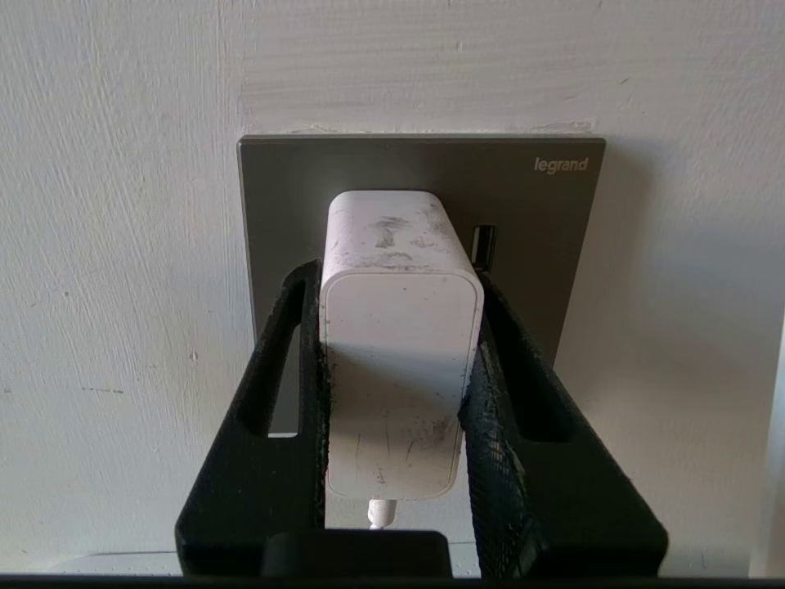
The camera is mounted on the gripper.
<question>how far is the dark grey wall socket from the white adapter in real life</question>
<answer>2 inches</answer>
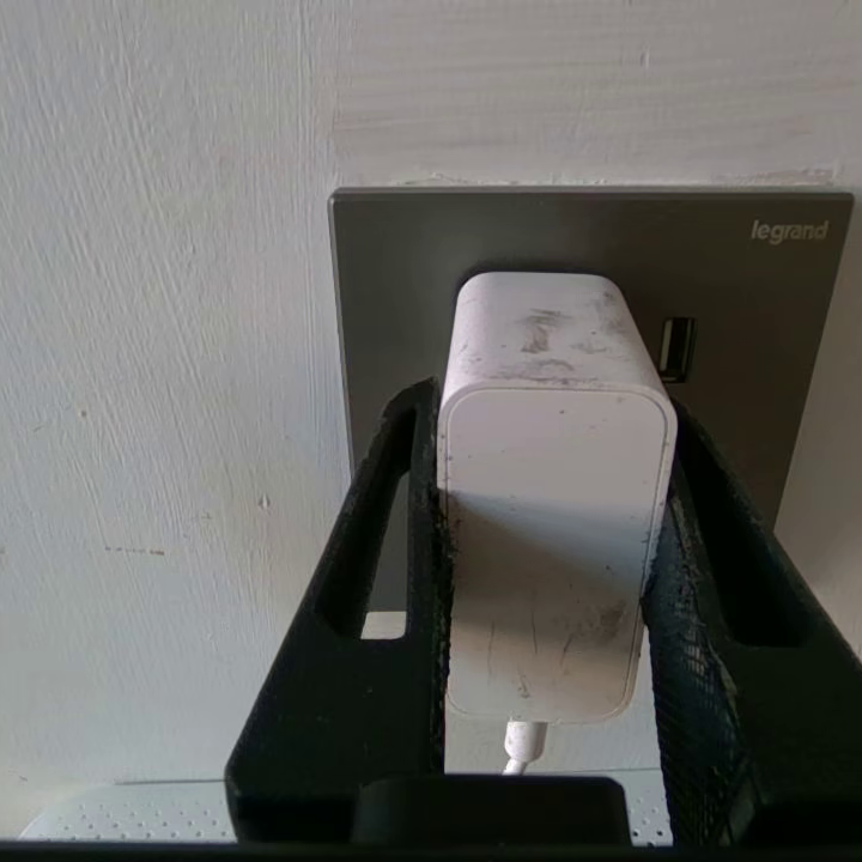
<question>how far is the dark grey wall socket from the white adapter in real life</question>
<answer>3 inches</answer>
